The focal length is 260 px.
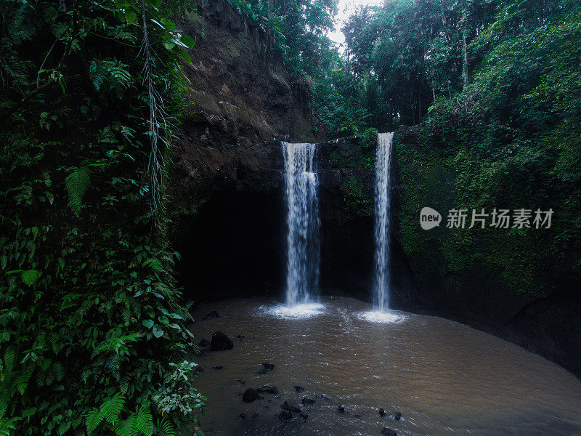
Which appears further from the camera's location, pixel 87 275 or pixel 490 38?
pixel 490 38

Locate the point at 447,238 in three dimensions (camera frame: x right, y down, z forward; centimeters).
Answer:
(458, 60, 771)

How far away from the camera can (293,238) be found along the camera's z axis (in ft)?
32.2

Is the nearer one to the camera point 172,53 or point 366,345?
point 172,53

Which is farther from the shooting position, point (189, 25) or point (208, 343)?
point (189, 25)

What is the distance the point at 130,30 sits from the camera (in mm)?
2885

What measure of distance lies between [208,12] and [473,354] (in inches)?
498

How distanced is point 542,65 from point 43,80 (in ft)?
29.4

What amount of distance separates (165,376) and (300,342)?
163 inches

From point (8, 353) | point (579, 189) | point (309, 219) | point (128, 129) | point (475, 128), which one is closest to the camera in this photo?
point (8, 353)

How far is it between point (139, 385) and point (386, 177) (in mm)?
8655

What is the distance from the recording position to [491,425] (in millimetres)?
3717

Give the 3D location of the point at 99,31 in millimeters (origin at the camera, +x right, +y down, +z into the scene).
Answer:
(-2023, -1977, 2805)

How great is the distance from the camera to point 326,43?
17.0m

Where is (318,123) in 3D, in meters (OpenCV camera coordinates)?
(1.41, -4.73, 13.29)

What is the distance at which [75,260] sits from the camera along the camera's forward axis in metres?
2.54

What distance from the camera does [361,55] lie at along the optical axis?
49.5 ft

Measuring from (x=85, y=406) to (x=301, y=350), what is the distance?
163 inches

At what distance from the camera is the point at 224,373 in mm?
4816

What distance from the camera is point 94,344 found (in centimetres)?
230

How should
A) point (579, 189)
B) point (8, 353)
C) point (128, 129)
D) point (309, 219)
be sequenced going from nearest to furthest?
point (8, 353), point (128, 129), point (579, 189), point (309, 219)

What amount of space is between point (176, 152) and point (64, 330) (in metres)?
5.08

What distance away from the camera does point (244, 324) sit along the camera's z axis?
720cm
